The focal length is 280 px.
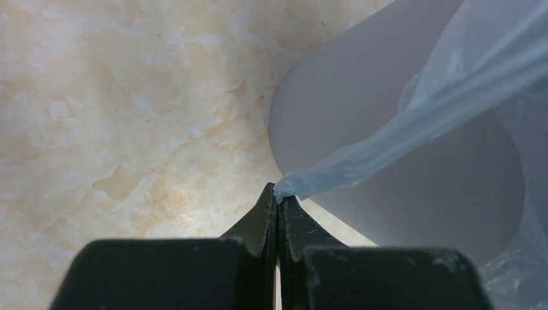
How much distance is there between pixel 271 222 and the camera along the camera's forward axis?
0.10 metres

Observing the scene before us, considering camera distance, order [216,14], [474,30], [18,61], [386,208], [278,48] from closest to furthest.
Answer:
[474,30], [386,208], [18,61], [216,14], [278,48]

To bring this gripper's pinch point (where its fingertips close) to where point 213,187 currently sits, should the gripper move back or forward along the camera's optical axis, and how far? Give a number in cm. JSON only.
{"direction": "forward", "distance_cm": 14.8}

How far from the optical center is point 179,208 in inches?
11.22

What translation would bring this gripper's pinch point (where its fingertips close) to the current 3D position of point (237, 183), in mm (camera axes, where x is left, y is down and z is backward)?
(45, 12, -158)

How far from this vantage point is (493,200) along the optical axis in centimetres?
11.1

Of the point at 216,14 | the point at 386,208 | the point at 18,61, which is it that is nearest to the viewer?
the point at 386,208

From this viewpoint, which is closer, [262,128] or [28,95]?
[28,95]

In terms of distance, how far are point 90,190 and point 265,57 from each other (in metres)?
0.22

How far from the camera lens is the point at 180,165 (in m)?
0.28

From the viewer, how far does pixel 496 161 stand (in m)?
0.11

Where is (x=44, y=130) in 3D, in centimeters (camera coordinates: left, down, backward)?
(19.8, -2.1, -23.3)

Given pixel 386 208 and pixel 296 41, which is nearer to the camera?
pixel 386 208

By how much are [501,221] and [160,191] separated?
265 mm

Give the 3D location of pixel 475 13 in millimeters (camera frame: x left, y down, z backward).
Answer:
(-78, -56, -109)

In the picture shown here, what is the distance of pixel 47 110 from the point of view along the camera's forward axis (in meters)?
0.23

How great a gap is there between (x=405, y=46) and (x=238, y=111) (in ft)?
0.63

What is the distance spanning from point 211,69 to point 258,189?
0.14 meters

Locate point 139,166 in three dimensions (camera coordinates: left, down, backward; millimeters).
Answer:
(133, 11, -266)

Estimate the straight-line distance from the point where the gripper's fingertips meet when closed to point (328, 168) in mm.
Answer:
30

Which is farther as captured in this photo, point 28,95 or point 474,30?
point 28,95

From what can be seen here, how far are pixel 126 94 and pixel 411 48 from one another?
0.24 metres

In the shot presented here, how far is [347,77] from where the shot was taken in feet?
0.59

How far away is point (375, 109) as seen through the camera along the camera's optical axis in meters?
0.16

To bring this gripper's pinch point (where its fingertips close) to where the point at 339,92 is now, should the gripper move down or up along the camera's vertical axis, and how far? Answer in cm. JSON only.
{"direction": "up", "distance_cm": 6.2}

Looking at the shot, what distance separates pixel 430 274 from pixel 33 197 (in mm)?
306

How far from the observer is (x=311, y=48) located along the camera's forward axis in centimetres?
32.4
